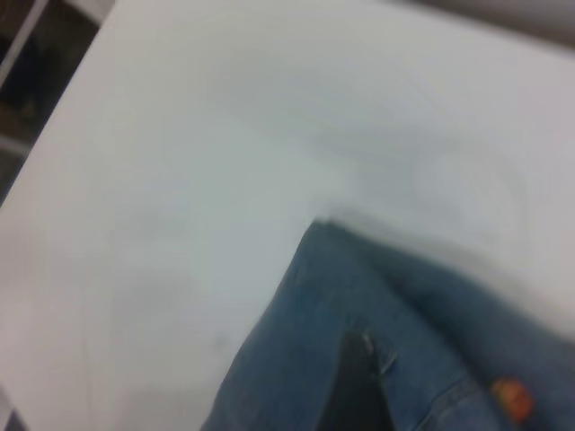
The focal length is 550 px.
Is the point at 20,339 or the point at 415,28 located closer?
the point at 415,28

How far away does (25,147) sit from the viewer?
184.3cm

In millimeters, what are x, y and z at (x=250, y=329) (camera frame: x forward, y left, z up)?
(506, 30, -100)

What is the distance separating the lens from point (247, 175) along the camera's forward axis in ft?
1.837

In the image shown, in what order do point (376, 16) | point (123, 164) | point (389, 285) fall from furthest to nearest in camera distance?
point (123, 164), point (376, 16), point (389, 285)

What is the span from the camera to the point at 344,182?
1.626 feet

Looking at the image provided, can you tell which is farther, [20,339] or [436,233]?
[20,339]

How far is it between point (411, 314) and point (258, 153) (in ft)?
0.803

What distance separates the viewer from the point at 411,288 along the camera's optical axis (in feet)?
1.337

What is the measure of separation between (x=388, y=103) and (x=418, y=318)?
20.3cm

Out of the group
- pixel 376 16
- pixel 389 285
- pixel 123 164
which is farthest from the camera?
pixel 123 164

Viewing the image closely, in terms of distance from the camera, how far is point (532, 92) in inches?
16.74

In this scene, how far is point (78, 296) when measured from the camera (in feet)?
2.147

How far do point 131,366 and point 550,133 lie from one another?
45.2cm

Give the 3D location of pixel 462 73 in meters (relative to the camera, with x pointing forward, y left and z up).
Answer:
(0.463, -0.151, 0.124)

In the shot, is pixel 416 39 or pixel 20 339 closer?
pixel 416 39

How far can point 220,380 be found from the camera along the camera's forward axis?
51.1cm

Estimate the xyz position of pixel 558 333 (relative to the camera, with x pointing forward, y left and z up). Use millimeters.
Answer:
(363, -181, -74)

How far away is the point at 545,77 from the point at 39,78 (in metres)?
1.743

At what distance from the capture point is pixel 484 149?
0.433m

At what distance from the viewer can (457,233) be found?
0.427 metres

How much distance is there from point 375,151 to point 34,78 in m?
1.630
